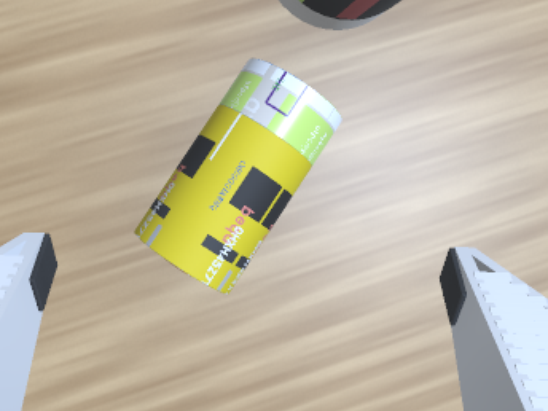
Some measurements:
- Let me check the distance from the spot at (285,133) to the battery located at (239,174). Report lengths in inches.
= 0.7
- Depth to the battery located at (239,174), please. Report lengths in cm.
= 18.0
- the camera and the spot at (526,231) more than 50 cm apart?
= No
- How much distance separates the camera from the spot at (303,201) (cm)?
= 21.7
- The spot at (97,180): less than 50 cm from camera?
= Yes
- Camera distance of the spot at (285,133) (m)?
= 0.181
